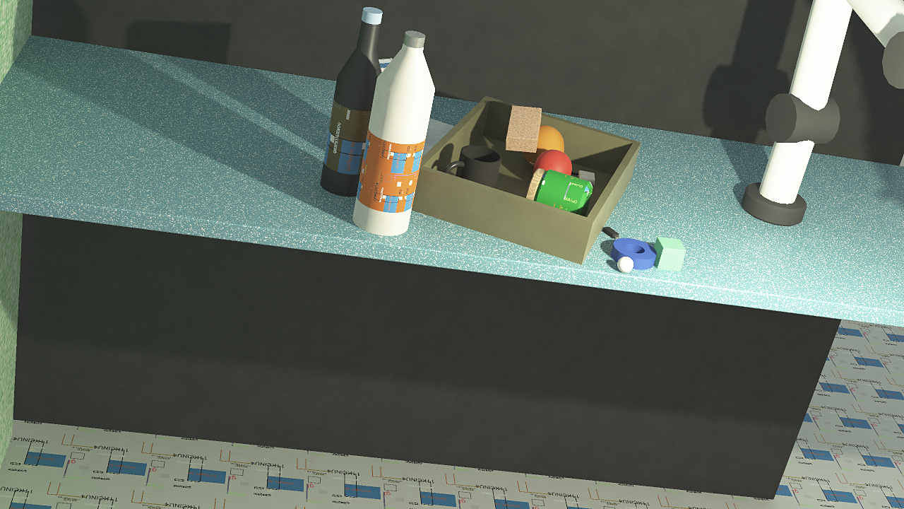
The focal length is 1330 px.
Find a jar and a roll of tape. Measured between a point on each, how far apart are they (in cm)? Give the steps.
Jar: at (560, 191), depth ~ 213.2 cm
Roll of tape: at (635, 252), depth ~ 214.8 cm
Gap across the image ~ 15.7 cm
Depth gap = 214.8 - 213.2 = 1.6 cm
Total distance = sqrt(gap across the image**2 + depth gap**2) = sqrt(15.7**2 + 1.6**2) = 15.8 cm
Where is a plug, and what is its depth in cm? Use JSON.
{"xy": [611, 232], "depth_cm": 219.1}
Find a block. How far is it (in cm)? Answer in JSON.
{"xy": [669, 254], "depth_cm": 211.1}
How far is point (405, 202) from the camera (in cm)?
203.0
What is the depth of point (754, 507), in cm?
322.7
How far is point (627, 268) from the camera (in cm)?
207.3
